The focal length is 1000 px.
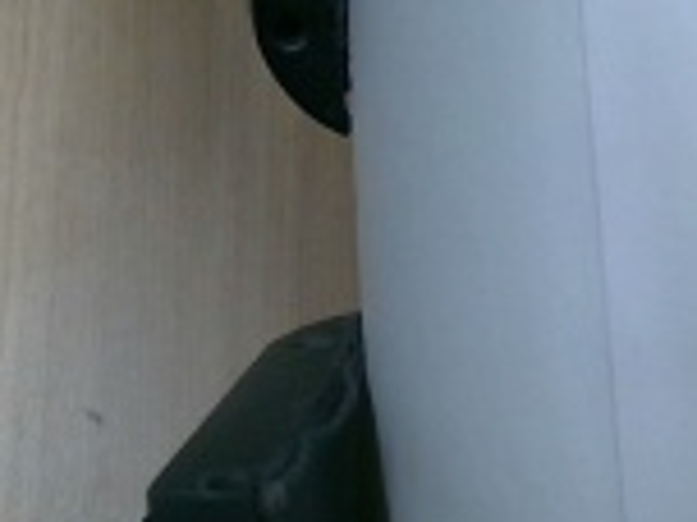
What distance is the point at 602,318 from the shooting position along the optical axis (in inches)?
2.66

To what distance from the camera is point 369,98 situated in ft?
0.271

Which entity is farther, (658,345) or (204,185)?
(204,185)

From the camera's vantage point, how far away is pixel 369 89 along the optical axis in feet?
0.271

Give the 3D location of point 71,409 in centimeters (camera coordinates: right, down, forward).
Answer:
(-4.1, 2.3, 16.5)

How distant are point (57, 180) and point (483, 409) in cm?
12.9

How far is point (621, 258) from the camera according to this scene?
6.7 cm

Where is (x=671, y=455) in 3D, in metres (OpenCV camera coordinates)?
(0.022, 0.013, 0.065)

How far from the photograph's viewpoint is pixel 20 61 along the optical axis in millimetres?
199

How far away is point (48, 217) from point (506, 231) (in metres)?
0.126

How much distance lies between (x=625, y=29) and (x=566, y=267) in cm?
1.7

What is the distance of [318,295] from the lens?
16.6 cm

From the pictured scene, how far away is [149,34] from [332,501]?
13.7 centimetres

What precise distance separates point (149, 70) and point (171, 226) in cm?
3.3

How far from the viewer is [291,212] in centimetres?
17.4

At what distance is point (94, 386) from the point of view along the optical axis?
167mm

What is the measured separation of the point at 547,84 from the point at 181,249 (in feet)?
0.370

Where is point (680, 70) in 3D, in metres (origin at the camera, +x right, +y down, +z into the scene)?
(0.023, -0.013, 0.066)

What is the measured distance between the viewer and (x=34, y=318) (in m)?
0.174

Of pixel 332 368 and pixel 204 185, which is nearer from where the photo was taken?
pixel 332 368
